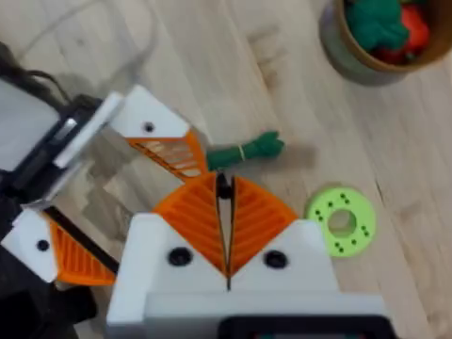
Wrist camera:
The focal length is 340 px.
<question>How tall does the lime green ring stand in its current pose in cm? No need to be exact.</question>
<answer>I'd say 2 cm.</answer>
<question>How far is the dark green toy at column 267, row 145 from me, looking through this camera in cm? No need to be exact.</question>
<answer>Depth: 43 cm.</answer>
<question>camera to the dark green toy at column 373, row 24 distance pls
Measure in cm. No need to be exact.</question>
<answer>It's 34 cm away.</answer>
